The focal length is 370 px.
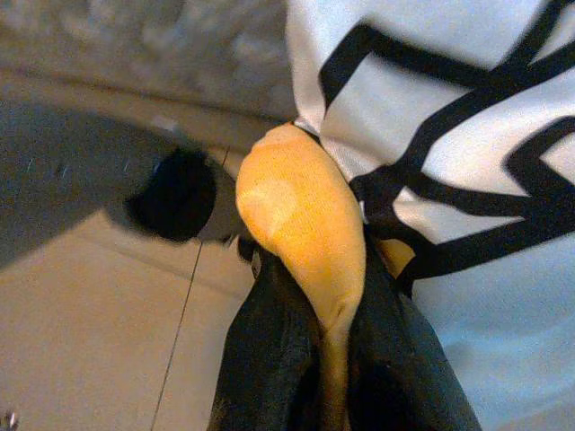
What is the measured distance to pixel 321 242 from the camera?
7.0cm

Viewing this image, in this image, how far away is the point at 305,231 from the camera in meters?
0.071

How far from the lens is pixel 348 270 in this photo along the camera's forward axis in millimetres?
68

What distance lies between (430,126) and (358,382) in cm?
5.0

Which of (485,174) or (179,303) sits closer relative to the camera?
(485,174)

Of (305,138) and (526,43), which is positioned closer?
(526,43)

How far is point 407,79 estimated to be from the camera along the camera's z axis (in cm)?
7.4

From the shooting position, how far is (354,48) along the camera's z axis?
0.247 ft

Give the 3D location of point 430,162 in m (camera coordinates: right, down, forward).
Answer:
(0.029, -0.010, 0.074)

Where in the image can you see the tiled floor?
(91, 314)

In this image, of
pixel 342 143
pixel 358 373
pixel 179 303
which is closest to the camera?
pixel 358 373

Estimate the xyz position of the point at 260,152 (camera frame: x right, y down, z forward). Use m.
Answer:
(-0.006, -0.014, 0.085)

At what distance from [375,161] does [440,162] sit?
0.014m

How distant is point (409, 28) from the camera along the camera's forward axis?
0.227 feet

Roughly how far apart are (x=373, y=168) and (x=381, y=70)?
0.021m

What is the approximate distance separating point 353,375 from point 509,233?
0.039 meters

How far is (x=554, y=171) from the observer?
63mm

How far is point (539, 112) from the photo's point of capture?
0.064m
